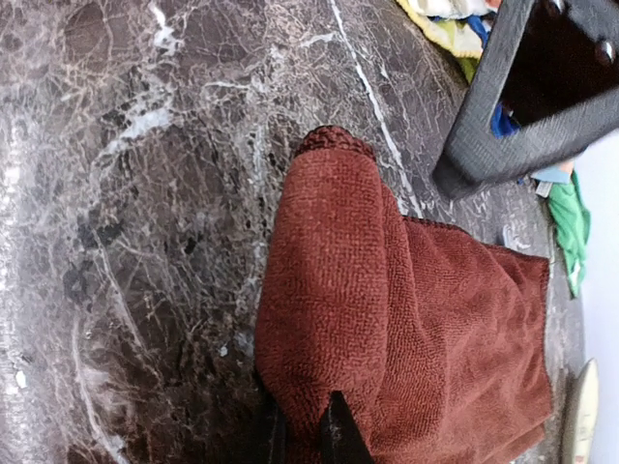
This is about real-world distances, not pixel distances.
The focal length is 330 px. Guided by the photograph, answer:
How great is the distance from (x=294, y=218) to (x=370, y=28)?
18.6cm

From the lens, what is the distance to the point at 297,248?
0.278 feet

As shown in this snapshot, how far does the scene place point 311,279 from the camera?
3.24 inches

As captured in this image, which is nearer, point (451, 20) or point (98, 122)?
point (98, 122)

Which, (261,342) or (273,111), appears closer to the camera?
(261,342)

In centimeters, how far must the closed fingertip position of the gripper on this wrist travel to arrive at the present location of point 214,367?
2.9

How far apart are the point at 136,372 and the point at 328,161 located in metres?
0.082

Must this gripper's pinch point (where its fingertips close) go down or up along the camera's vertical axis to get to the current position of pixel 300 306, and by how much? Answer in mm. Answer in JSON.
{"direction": "up", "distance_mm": 33}

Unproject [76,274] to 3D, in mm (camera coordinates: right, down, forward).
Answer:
(-64, 12, 79)

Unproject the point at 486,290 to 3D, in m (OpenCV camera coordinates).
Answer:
(0.112, 0.035, 0.176)

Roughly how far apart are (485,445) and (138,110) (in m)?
0.245

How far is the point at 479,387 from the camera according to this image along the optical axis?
0.158 m

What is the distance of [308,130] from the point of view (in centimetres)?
14.0

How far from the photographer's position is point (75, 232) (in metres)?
0.082

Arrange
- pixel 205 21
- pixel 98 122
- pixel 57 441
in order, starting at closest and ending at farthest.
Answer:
pixel 57 441 < pixel 98 122 < pixel 205 21

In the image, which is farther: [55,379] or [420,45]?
[420,45]

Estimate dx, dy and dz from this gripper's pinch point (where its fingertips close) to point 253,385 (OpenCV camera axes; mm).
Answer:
(-16, -1, 8)

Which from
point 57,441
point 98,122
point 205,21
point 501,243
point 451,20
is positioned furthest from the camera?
point 451,20

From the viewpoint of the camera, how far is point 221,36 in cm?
12.6

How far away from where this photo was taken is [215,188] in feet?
0.362

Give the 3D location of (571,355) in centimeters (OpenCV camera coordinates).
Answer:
(37.4, 16.9, 33.0)

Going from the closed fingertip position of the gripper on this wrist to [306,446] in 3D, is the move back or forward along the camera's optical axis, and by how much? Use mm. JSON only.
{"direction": "back", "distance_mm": 30}

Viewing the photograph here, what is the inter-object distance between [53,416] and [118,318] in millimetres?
37

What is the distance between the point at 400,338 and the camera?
4.52 inches

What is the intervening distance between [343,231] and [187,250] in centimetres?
4.9

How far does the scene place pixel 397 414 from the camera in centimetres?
11.0

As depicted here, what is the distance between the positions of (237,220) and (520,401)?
0.789ft
